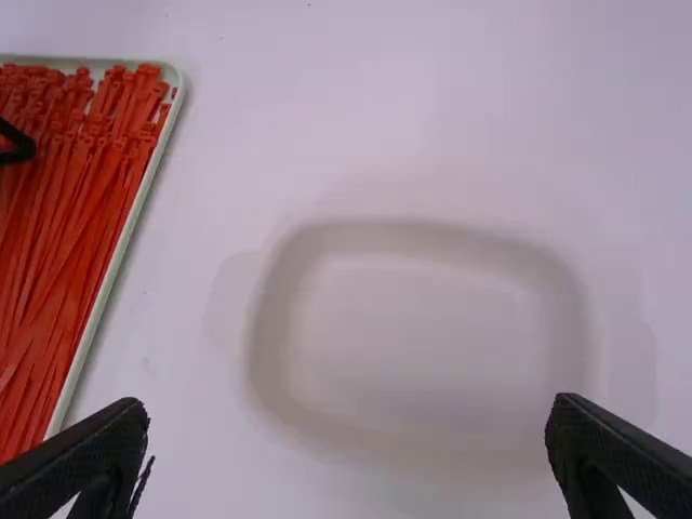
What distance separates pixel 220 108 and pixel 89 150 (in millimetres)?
109

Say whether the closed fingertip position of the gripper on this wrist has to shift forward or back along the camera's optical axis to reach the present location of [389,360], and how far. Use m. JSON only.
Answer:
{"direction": "forward", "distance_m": 0.166}

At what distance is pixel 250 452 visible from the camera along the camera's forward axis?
256 mm

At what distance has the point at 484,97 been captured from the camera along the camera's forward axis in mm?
317

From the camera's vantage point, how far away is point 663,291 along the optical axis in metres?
0.25

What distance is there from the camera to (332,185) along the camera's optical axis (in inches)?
12.22

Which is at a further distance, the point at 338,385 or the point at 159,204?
the point at 159,204

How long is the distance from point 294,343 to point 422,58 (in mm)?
244

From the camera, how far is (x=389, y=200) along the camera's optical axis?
0.981 feet

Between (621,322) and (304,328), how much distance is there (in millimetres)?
192

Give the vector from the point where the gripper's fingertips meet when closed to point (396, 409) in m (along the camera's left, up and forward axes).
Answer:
(-0.028, -0.051, 0.156)

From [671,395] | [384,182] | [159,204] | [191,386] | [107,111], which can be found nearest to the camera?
[671,395]

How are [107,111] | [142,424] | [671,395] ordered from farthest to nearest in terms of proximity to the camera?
1. [107,111]
2. [671,395]
3. [142,424]

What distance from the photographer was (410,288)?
27.4 centimetres

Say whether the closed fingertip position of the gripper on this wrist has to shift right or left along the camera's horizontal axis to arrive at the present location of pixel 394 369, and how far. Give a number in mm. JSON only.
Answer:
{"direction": "right", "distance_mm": 28}

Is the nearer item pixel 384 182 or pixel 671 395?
pixel 671 395

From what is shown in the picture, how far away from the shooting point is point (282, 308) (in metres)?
0.28

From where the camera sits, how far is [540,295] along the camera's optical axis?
0.847ft

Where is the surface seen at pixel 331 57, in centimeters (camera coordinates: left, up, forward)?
(1.3, 17.2, 35.2)

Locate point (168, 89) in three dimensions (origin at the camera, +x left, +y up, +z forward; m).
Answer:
(0.153, 0.150, 0.360)

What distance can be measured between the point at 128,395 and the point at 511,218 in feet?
0.92

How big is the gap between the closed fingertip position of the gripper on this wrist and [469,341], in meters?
0.18

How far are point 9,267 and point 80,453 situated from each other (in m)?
0.32

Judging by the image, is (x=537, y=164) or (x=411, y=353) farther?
(x=537, y=164)

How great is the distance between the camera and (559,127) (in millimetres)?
300

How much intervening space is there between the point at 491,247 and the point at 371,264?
79 millimetres

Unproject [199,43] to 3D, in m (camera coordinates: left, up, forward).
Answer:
(0.134, 0.200, 0.381)
